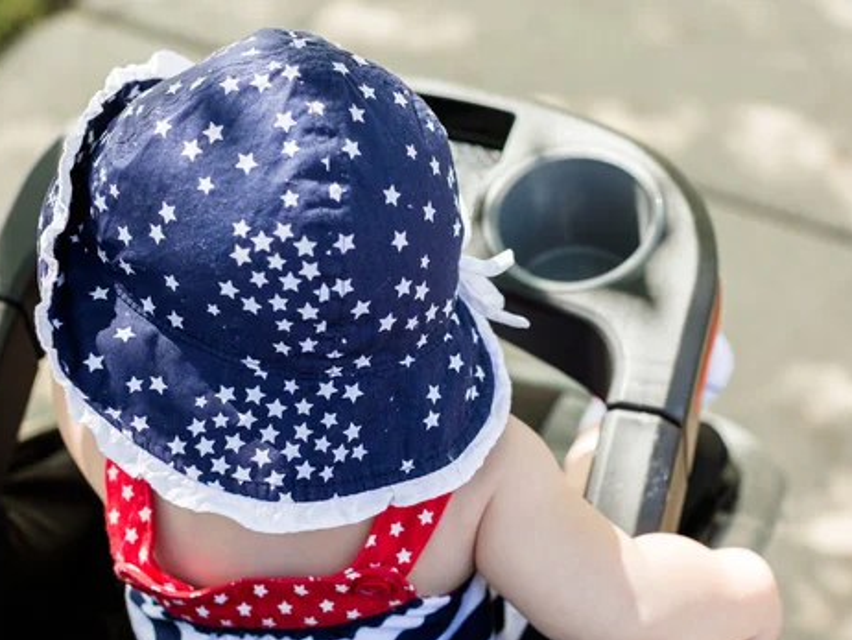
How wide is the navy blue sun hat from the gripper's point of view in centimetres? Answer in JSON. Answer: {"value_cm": 21.0}
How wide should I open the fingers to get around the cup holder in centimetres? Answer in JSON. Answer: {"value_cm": 9.9}
